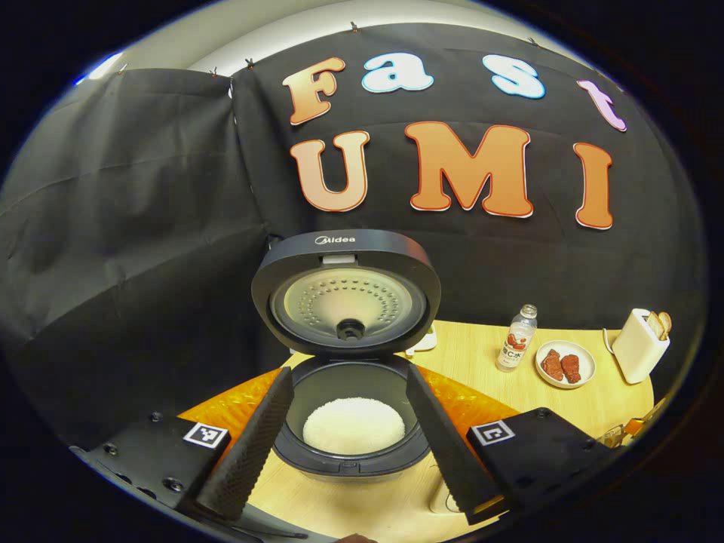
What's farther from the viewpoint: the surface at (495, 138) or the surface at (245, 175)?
surface at (245, 175)
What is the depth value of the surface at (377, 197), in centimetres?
74.4
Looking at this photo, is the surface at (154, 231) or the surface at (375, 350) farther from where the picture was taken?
surface at (154, 231)
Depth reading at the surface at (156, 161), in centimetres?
49.6
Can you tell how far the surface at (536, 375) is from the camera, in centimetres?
43.3
